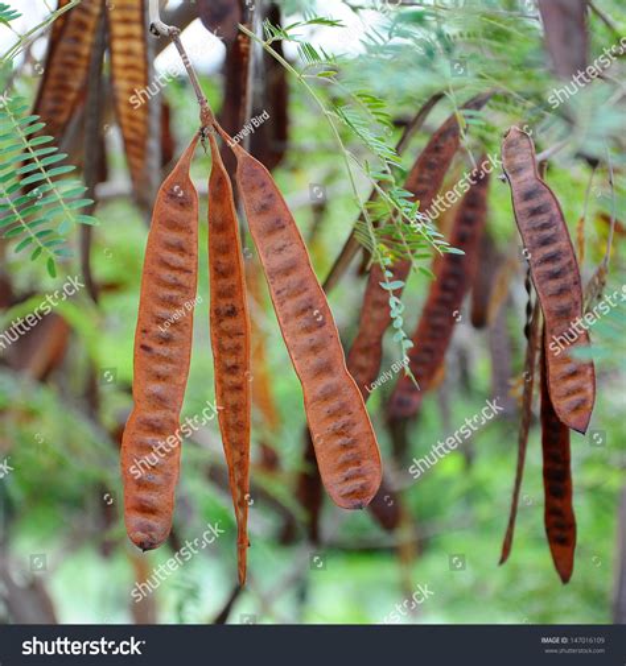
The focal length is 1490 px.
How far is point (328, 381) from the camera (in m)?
0.528
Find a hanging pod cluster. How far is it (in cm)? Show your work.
Pixel: (233, 348)
Edges: (217, 123), (244, 578)
Size in the image = sqrt((244 - 217)^2 + (578 - 123)^2) = 456 px
True size ≈ 16.0 cm
Distance from the camera = focal length * true size / size in the image = 1490 * 16.0 / 456 = 52.3 cm
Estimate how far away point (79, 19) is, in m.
0.687
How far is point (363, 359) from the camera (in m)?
0.666
